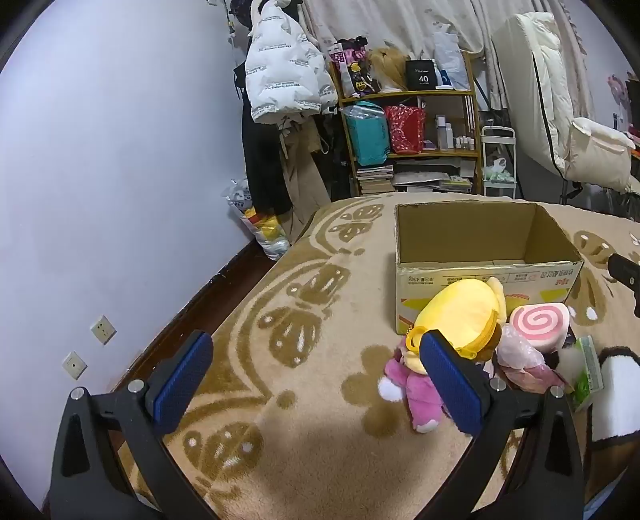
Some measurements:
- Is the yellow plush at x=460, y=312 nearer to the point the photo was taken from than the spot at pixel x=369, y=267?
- Yes.
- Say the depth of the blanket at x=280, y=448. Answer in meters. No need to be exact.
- Somewhere near 0.19 m.
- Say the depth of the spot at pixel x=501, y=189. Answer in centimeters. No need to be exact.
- The depth is 98 cm.
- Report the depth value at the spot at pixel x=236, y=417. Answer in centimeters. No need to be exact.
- Maybe 24 cm.
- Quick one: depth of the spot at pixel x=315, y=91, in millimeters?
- I'd estimate 829 mm.
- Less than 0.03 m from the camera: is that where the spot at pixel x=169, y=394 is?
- No.
